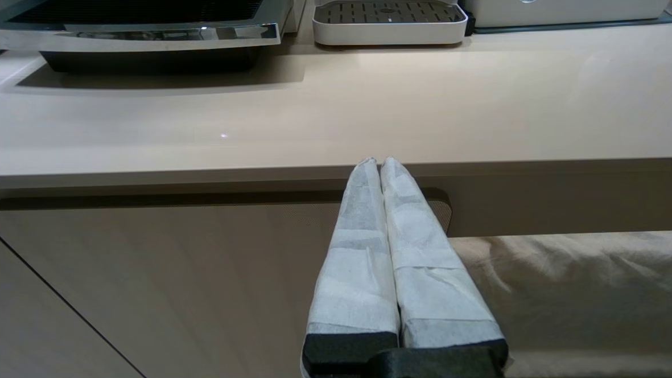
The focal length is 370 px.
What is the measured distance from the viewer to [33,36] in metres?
0.365

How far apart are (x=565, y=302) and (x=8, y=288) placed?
794 millimetres

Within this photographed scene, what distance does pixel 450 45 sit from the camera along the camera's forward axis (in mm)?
460

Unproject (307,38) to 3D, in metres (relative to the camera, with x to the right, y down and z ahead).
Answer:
(-0.037, -0.199, 0.486)

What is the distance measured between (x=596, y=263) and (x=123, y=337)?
0.729 meters

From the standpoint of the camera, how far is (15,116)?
36.5 cm

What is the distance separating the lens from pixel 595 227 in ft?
1.170

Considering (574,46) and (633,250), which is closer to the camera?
(574,46)

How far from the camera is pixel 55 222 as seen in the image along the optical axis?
33.0 cm

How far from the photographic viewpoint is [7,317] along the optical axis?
44.0 cm

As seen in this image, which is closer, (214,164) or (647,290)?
(214,164)

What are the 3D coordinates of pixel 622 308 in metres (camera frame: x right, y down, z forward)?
(0.508, 0.213, 0.628)

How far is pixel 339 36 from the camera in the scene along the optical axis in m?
0.447

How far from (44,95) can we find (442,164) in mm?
410

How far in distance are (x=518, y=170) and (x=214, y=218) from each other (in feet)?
0.852

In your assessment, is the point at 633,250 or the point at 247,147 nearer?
the point at 247,147

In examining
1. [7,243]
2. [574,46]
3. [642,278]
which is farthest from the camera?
[642,278]

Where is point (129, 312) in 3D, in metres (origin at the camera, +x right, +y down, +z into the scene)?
(-0.240, 0.144, 0.434)

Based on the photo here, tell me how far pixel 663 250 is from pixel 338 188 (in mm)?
636

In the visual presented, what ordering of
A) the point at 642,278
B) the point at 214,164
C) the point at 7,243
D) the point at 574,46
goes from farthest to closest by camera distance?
the point at 642,278 > the point at 574,46 > the point at 7,243 > the point at 214,164

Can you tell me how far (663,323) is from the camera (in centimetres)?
63.4

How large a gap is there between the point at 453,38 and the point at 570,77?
0.139 metres

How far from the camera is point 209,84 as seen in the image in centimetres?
39.7
